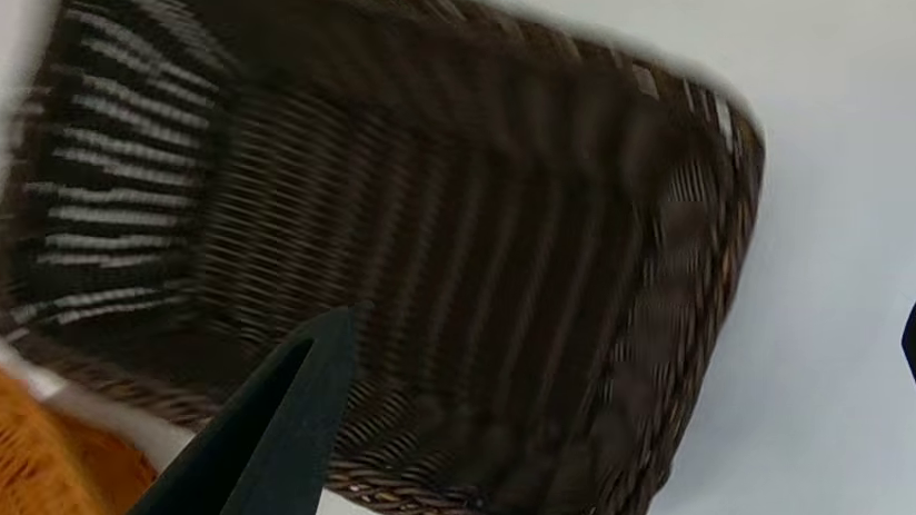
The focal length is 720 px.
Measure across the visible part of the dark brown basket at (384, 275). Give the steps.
Actual span ≈ 33.7 cm
Opposite edges: (15, 104), (711, 355)
Span in pixels = sqrt((711 - 15)^2 + (355 - 104)^2) = 740 px
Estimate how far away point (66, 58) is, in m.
0.33
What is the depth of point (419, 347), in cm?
40.0
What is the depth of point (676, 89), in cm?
29.8
